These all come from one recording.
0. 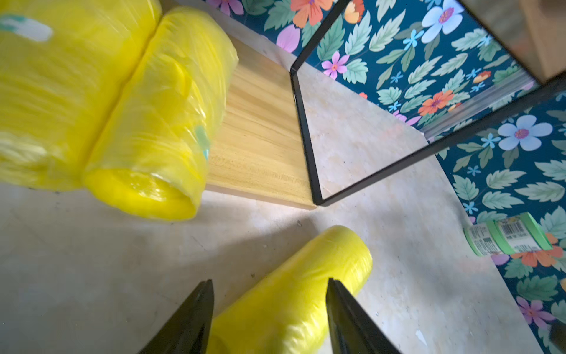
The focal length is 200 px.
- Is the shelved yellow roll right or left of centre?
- left
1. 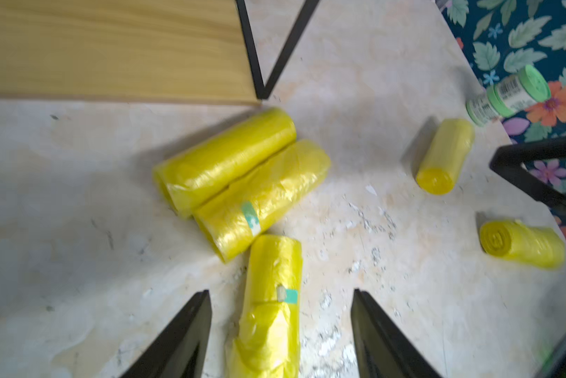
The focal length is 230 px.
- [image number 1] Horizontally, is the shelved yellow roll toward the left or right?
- right
